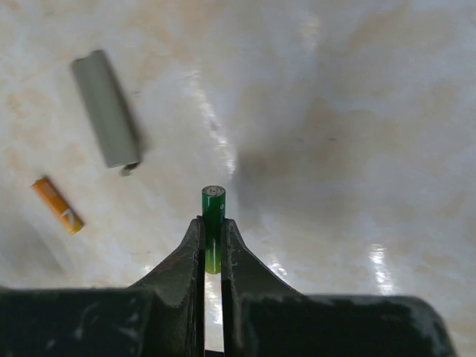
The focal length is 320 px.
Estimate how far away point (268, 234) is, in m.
0.164
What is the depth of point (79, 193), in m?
0.212
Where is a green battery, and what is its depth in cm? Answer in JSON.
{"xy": [212, 193], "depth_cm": 13.7}
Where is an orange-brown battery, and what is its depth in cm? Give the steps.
Location: (44, 187)
Edges: (38, 180), (79, 230)
Size in the image = √((79 - 38)² + (230 - 180)²) = 65 px
Real size ≈ 4.2 cm
Distance = focal length · real size / size in the image = 320 · 4.2 / 65 = 20.7 cm
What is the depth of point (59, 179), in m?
0.214
